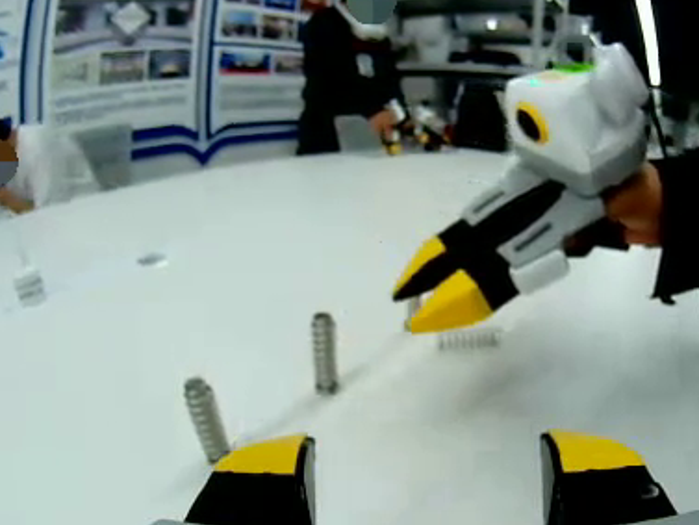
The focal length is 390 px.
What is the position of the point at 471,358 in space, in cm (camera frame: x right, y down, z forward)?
(9.2, 7.5, 28.6)

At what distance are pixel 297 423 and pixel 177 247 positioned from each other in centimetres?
36.6

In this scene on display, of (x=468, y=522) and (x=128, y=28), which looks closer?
(x=468, y=522)

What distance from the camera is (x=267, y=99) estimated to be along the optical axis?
2390 mm

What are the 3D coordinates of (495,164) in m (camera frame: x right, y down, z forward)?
(0.529, -0.363, 1.334)

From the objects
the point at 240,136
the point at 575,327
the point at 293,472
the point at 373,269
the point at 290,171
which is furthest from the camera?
the point at 240,136

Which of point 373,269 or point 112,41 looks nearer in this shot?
point 373,269

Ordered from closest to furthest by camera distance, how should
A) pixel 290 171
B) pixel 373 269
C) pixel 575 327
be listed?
1. pixel 575 327
2. pixel 373 269
3. pixel 290 171

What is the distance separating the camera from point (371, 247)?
515 millimetres

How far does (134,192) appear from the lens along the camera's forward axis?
2.833 feet

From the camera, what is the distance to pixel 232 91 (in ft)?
7.18

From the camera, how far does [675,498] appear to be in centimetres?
13.3

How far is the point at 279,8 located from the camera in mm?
2167

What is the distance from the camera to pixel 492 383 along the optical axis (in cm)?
25.8

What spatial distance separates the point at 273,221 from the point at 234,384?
1.269ft

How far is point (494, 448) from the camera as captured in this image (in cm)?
20.2

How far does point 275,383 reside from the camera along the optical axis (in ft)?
0.88

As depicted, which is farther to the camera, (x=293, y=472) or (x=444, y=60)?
(x=444, y=60)

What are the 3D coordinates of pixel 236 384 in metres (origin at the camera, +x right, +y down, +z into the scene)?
(-0.082, 0.086, 0.262)

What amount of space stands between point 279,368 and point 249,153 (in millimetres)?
2366

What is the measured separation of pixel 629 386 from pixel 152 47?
7.716 ft

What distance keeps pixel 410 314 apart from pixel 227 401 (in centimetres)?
16.3

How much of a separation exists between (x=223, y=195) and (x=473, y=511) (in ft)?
2.47
